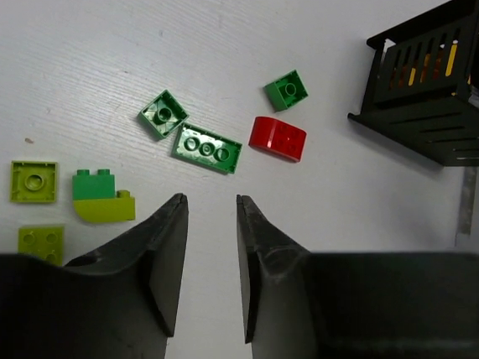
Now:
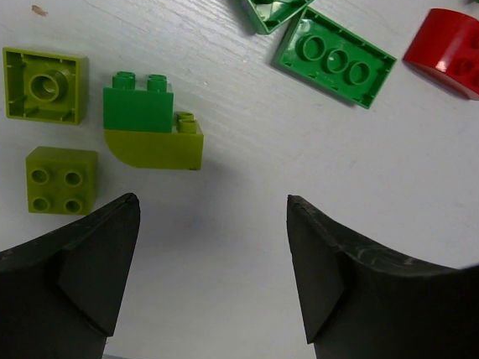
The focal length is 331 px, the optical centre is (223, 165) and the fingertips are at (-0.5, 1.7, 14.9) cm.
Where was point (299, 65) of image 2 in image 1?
[187, 153]
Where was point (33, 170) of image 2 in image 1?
[24, 235]
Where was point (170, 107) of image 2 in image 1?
[113, 183]
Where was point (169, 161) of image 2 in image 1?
[114, 215]
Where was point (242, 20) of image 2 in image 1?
[150, 134]
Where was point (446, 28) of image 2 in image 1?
[266, 126]
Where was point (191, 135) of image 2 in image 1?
[127, 198]
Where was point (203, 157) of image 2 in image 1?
[136, 211]
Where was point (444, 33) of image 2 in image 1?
[266, 128]
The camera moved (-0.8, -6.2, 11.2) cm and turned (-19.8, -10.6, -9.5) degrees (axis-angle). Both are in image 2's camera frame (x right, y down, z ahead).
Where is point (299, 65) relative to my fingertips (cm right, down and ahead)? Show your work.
Match in image 1: (187, 153)
Lens distortion: small
Corrected for the turn = (187, 153) rotated by (19.8, 10.6, 9.5) degrees = (261, 31)
Disparity in x = 261 - 299 = -38 px
Pixels from centre = 261 - 223 = 38 px
Depth = (focal length * move right - pixels from centre * move ahead) / disparity = (331 * (-0.8) - 38 * 11.2) / (-38) = (-264.8 - 425.6) / (-38) = -690.4 / (-38) = 18.2 cm
Right of the camera = (x - centre x) * depth / focal length = (299 - 223) * 18.2 / 331 = 4.2 cm
Down from the camera = (y - centre y) * depth / focal length = (65 - 165) * 18.2 / 331 = -5.5 cm
From the fingertips = (right, down, depth) - fingertips = (4.2, -5.5, 18.2) - (-0.5, 1.7, 14.9) = (4.7, -7.2, 3.3) cm
Would closing now pinch that exact spot? no
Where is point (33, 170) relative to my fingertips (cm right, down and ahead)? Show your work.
Match in image 1: (24, 235)
Lens distortion: small
Corrected for the turn = (24, 235) rotated by (19.8, 10.6, 9.5) degrees = (101, 92)
Disparity in y = 92 - 170 = -78 px
Pixels from centre = 92 - 165 = -73 px
Depth = (focal length * move down - pixels from centre * move ahead) / disparity = (331 * (-6.2) - (-73) * 11.2) / (-78) = (-2052.2 - (-817.6)) / (-78) = -1234.6 / (-78) = 15.8 cm
Right of the camera = (x - centre x) * depth / focal length = (33 - 223) * 15.8 / 331 = -9.1 cm
Down from the camera = (y - centre y) * depth / focal length = (170 - 165) * 15.8 / 331 = 0.2 cm
From the fingertips = (right, down, depth) - fingertips = (-9.1, 0.2, 15.8) - (-0.5, 1.7, 14.9) = (-8.6, -1.5, 0.9) cm
Would closing now pinch that exact spot? no
